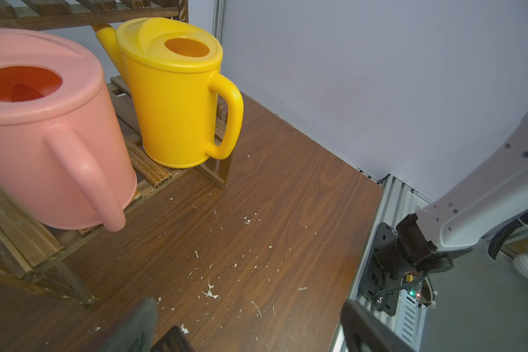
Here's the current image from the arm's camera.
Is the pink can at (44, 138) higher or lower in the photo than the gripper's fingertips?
The pink can at (44, 138) is higher in the photo.
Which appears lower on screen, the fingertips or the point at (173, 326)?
In the image, the point at (173, 326) appears lower than the fingertips.
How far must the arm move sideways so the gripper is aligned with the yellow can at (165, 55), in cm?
About 7.3 cm left.
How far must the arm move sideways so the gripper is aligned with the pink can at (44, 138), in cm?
About 12.2 cm left.
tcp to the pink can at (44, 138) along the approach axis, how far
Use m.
Close to 0.057 m.
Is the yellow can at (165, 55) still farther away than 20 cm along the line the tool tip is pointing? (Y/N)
N
